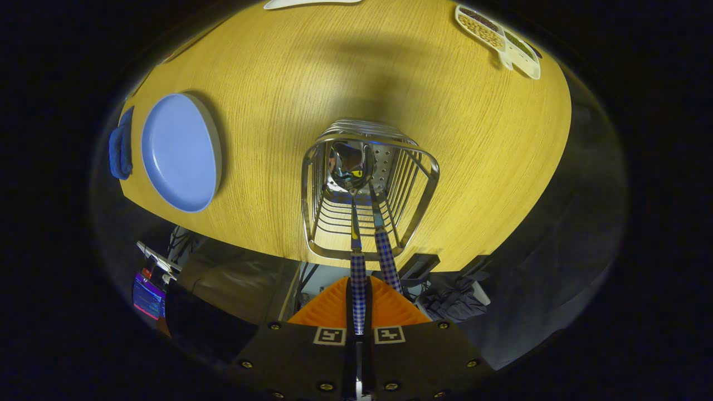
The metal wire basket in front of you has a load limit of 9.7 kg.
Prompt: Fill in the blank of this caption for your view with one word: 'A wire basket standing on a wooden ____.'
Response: Table

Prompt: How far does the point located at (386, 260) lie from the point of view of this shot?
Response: 13.1 cm.

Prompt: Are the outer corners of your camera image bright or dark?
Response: The outer corners of the image are dark.

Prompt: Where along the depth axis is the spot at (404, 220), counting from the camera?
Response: 25.4 cm.

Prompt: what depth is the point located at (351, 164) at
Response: 17.2 cm.

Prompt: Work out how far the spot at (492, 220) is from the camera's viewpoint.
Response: 26.7 cm.

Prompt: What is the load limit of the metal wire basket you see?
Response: The wire basket's load limit is 9.7 kg.

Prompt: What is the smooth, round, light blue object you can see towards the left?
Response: A blue plate or shallow bowl

